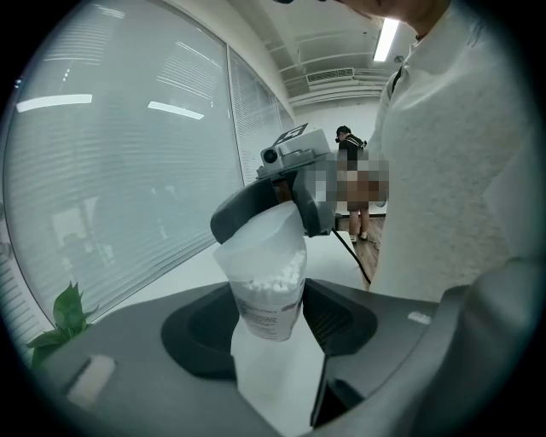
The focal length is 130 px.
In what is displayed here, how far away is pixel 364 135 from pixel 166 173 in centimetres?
348.3

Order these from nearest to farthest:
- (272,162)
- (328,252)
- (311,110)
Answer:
(272,162) < (328,252) < (311,110)

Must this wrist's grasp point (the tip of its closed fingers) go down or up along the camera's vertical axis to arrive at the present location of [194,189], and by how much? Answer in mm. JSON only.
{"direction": "up", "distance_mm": 182}

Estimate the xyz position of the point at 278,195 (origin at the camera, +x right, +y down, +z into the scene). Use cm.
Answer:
(0.6, -2.7, 15.5)

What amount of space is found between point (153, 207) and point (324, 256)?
0.596 meters

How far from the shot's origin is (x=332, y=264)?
331 mm

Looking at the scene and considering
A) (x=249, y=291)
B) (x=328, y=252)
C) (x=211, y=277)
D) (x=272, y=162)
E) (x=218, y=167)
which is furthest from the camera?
(x=218, y=167)

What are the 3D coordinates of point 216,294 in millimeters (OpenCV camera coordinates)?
(-33, 45, 65)

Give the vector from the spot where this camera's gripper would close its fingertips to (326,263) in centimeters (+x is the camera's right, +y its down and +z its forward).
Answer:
(14.3, 7.6, 23.1)

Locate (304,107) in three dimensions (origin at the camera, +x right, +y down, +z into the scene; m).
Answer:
(0.748, -2.620, 2.439)

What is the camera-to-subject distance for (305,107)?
243.5 cm

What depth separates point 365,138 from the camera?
7.339ft

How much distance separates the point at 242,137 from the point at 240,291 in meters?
0.980

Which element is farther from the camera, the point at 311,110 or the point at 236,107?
the point at 311,110

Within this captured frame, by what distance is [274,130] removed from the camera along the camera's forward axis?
136.6cm

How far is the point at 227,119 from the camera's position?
66.5 centimetres

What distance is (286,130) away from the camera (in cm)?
181.5

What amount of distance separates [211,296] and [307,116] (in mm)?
3501

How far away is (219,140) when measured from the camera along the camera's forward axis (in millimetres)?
627

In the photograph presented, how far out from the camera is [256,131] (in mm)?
988

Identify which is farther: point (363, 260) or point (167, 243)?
point (363, 260)

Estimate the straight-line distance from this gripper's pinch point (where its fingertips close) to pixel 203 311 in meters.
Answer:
0.072

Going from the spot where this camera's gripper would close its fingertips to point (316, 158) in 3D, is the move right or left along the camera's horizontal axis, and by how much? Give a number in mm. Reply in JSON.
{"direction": "right", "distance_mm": 44}

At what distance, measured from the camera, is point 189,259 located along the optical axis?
0.467 m

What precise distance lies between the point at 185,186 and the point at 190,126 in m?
0.287

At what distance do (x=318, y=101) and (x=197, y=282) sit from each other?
3478mm
